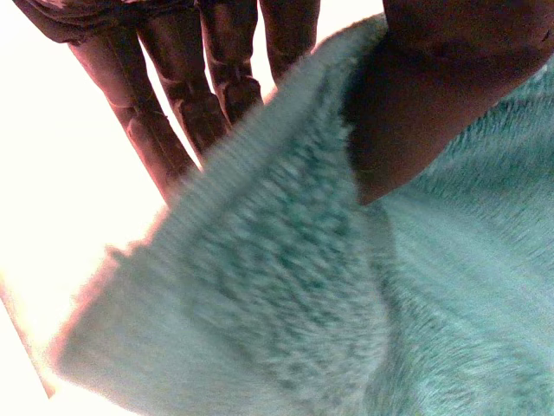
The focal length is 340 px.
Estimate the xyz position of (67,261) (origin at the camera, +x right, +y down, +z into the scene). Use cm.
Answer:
(-38.3, 9.2, 61.2)

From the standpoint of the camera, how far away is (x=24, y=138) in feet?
1.894

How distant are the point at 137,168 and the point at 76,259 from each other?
0.199m

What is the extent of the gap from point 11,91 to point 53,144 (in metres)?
0.103

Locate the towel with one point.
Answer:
(286, 287)

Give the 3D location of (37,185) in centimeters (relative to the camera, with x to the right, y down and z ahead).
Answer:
(-42.0, -4.5, 58.9)

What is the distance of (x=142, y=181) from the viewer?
63.2 cm

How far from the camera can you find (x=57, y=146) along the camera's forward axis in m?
0.591

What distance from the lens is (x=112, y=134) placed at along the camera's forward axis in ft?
2.004

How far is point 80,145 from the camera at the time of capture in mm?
600

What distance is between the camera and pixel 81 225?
2.010ft

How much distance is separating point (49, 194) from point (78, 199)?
4.6cm

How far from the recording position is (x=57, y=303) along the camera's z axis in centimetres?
61.5

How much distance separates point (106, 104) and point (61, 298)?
363mm

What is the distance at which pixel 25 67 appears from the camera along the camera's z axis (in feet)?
1.864
